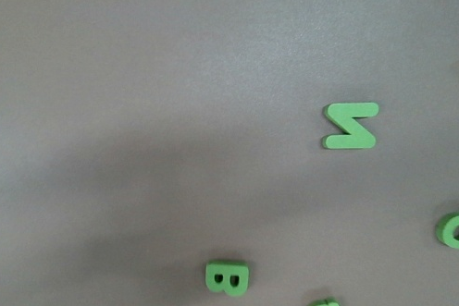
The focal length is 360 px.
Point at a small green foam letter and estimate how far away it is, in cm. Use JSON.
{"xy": [228, 276], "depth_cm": 26.1}
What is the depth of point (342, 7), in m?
0.222
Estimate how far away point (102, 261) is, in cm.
27.6
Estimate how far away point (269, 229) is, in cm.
25.8
